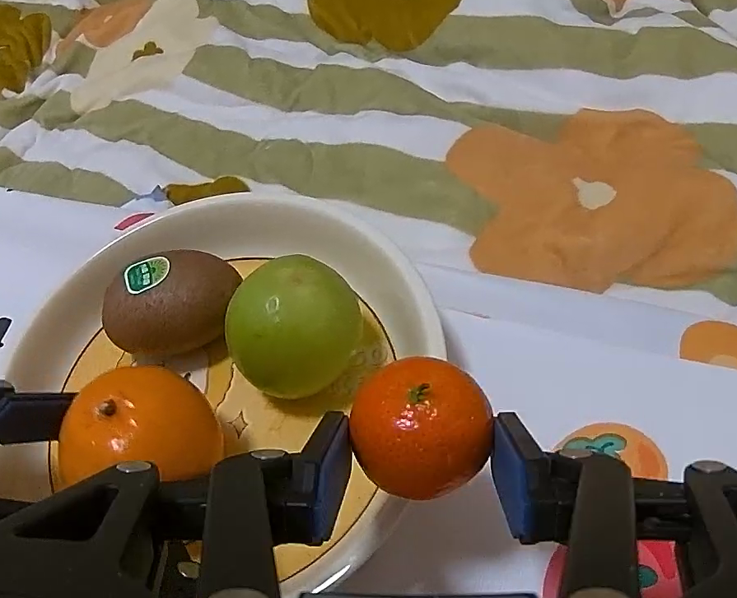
pixel (510, 218) z distance from camera - 51.5 centimeters
dist pixel (376, 62) to pixel (65, 265) - 50.9 centimeters
pixel (376, 62) vs pixel (65, 265) depth delta - 38.7 centimeters
camera range to pixel (492, 205) - 52.7 centimeters
depth of pixel (356, 560) - 17.0 centimeters
distant one of pixel (155, 103), pixel (691, 155) - pixel (155, 103)
Distance (pixel (492, 205), pixel (155, 103)) - 49.9 centimeters
